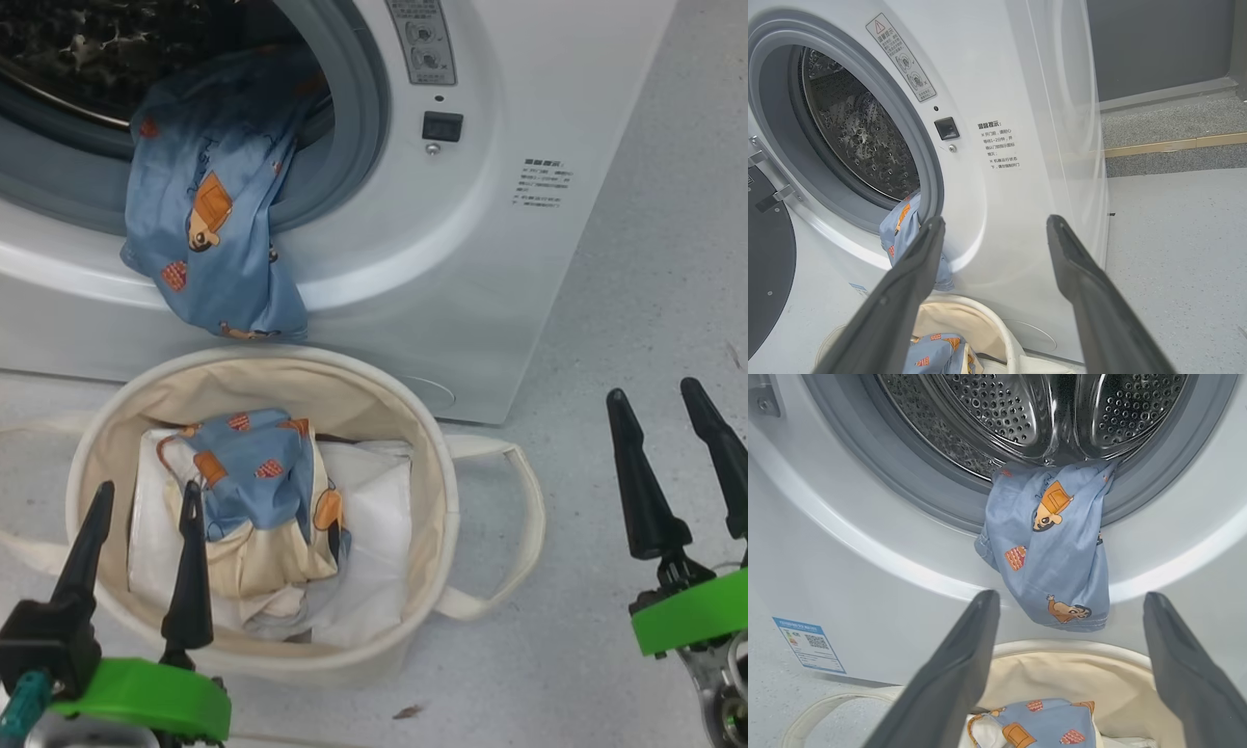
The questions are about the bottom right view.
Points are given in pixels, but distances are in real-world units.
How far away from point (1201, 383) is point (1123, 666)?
28.6cm

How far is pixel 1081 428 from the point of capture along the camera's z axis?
560mm

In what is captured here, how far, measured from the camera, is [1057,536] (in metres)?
0.31

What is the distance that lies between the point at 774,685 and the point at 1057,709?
484 mm

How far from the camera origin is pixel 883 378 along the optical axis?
14.54 inches

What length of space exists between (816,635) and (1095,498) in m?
0.42

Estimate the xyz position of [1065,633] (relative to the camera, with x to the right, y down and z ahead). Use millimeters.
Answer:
(74, 81, 393)

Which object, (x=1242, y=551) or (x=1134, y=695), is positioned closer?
(x=1242, y=551)

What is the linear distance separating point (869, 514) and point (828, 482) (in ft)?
0.14

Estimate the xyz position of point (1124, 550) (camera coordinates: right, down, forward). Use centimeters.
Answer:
(12.2, -1.0, 33.6)

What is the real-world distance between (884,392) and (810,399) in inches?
2.61

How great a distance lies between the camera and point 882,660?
53.6 centimetres

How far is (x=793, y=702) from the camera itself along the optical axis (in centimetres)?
60.5

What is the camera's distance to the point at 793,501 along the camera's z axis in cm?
37.9

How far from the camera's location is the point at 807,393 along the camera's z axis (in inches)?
12.80

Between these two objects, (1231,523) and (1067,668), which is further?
(1067,668)

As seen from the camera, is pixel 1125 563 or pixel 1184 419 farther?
pixel 1125 563

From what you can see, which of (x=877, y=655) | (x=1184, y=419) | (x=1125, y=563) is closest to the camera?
(x=1184, y=419)

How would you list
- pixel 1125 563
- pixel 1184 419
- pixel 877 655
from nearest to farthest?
1. pixel 1184 419
2. pixel 1125 563
3. pixel 877 655

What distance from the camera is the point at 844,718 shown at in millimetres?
570

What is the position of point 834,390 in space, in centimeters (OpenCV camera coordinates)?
(-12.6, -13.5, 31.8)

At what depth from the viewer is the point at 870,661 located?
54.7cm

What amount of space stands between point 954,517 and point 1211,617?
0.28m
